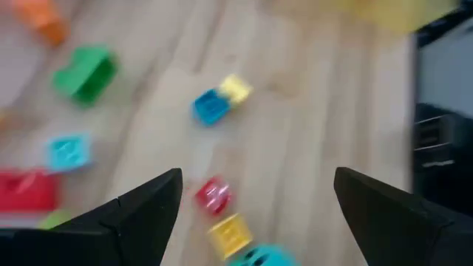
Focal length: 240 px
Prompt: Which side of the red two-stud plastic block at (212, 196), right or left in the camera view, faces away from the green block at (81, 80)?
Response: right

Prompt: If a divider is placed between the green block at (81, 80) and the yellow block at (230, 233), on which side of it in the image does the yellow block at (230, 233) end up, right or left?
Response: right

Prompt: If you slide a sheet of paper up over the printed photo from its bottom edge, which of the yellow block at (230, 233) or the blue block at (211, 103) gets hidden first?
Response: the yellow block

